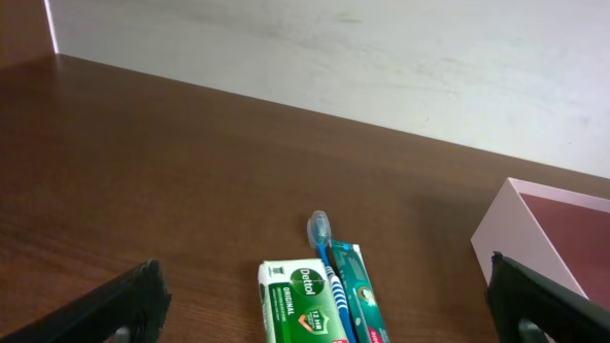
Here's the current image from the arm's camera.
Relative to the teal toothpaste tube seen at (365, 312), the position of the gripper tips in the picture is higher.
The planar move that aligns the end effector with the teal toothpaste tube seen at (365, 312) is 28 mm to the right and 153 mm down.
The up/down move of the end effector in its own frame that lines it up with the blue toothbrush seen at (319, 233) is 139 mm down.
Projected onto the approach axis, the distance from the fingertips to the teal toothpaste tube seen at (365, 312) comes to 112 mm.
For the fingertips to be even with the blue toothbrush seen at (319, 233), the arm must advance 193 mm.
